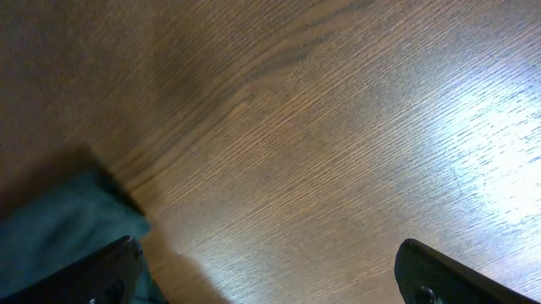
<question>What distance separates the black shirt at pixel <51, 228> from the camera? Tell me briefly.</question>
<answer>260 mm or so.</answer>
<question>What is the depth separation between point <374, 83> and point <303, 244>, the farther of the two? Answer in a sentence.</question>
<answer>The gap is 51 mm.</answer>
<question>Distance of the black shirt at pixel <51, 228> relative to point <441, 61>? Tell me briefly.</question>
<answer>355 mm or so.</answer>
<question>Who's farther from the camera here, point <126, 68> or point <441, 61>? Answer in a sentence.</question>
<answer>Point <126, 68> is the more distant one.</answer>
<question>How far do you reckon point <29, 34> is from point <35, 121>? Tell me briefly.</question>
<answer>Close to 69 mm.</answer>
<question>I need to know if point <29, 34> is closer than 80 mm to the camera. Return a boolean.</question>
<answer>False</answer>
